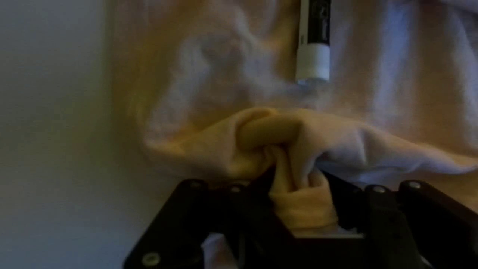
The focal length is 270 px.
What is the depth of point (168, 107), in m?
0.15
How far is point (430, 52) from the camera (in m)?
0.17
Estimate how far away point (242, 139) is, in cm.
14.3
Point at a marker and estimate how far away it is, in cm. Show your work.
Position in the image: (314, 56)
Opposite edges: (298, 41), (329, 42)
Size in pixels = sqrt((329 - 298)^2 + (42 - 41)^2) = 31 px
True size: about 1.7 cm
Depth = focal length * true size / size in pixels = 270 * 1.7 / 31 = 14.8 cm
